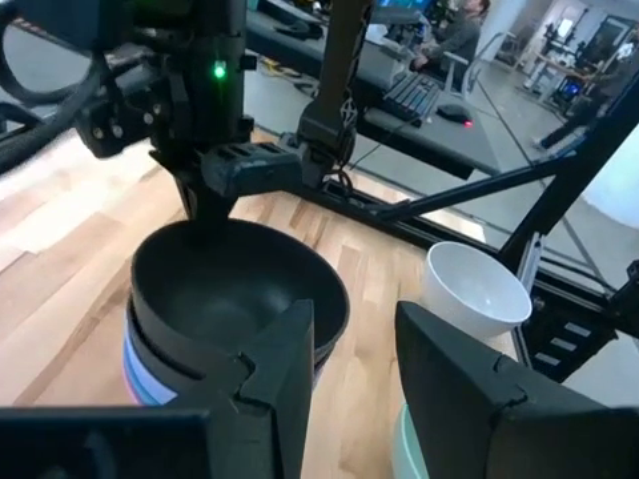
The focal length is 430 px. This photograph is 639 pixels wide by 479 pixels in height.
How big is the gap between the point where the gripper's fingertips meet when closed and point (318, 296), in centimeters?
22.8

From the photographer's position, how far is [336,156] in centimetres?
65.5

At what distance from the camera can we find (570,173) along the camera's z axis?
659mm

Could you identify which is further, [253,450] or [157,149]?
[157,149]

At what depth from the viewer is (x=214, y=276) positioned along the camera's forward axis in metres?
0.343

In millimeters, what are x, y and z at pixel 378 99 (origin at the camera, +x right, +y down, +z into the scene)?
(132, -314, 966)

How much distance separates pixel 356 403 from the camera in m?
0.440

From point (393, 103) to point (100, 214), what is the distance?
0.703 metres

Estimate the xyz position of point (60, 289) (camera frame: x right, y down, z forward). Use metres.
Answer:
(-0.254, 0.049, 0.417)

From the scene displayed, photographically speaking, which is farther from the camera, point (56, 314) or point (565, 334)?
point (565, 334)

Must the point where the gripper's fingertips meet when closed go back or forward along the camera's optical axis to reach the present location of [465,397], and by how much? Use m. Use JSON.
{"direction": "back", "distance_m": 0.043}

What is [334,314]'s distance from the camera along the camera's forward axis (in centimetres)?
31.5

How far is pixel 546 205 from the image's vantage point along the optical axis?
0.688m

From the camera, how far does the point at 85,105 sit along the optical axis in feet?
0.791

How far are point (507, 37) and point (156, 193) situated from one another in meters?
5.020

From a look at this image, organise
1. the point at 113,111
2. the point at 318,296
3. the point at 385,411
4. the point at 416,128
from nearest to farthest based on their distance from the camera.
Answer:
the point at 113,111
the point at 318,296
the point at 385,411
the point at 416,128

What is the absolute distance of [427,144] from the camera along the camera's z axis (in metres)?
0.940

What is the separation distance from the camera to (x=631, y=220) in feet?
12.318

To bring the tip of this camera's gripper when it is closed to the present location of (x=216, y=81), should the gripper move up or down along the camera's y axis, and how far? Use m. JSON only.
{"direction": "up", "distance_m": 0.119}

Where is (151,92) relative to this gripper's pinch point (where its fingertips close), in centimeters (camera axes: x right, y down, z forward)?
(-11.0, -10.8, 14.6)

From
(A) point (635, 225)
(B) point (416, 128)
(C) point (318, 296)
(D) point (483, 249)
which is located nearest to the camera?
(C) point (318, 296)

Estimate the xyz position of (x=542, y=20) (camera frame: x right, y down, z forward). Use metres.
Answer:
(2.284, -2.244, 4.412)

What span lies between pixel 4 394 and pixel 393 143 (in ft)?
2.638

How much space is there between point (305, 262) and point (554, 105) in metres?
5.153

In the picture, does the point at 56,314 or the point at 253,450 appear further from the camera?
the point at 56,314

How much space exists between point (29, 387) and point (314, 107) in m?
0.466

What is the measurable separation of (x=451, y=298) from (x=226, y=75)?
369mm
